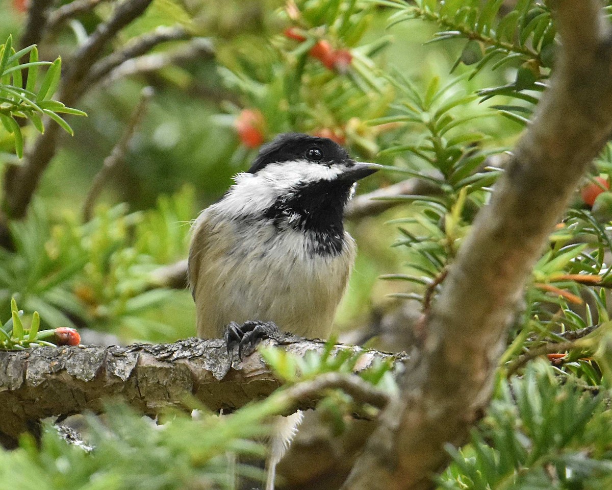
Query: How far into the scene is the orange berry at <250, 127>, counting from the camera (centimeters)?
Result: About 32.8 cm.
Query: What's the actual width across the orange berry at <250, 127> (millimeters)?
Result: About 9 mm.
